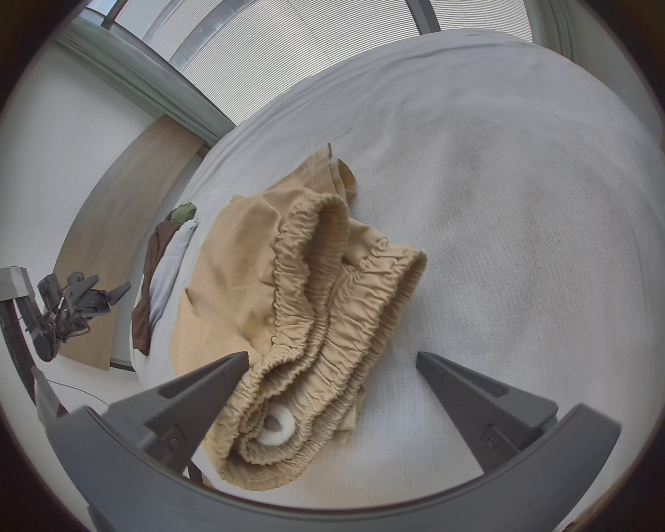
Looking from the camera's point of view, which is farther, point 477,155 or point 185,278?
point 185,278

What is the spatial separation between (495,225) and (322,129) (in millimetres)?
268

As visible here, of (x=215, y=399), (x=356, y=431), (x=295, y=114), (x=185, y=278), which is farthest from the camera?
(x=295, y=114)

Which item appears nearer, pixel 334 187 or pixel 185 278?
pixel 334 187

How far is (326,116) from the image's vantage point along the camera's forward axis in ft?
0.844

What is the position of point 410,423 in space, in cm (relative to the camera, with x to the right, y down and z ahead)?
(4.2, 8.3, 7.1)

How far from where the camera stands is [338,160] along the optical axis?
14.4 cm

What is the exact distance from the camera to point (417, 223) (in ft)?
0.369

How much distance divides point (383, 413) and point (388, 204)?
5.45 inches

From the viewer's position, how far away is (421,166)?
0.413 ft

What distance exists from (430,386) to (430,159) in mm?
160

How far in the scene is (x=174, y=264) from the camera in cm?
34.7

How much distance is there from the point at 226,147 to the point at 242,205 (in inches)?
30.71

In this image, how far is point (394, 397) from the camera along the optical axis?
0.266 feet

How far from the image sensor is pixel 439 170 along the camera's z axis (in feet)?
0.380

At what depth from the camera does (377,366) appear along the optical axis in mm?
93

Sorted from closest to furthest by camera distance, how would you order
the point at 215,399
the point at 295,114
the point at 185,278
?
the point at 215,399, the point at 185,278, the point at 295,114

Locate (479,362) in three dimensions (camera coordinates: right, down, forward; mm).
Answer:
(74, 48, 67)

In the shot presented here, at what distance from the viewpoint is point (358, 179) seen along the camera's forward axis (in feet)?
0.513

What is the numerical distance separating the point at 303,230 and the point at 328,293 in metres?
0.034

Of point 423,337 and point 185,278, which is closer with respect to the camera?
point 423,337

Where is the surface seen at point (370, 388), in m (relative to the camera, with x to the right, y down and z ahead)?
(0.022, 0.069, 0.090)

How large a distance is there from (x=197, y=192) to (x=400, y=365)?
0.772 metres
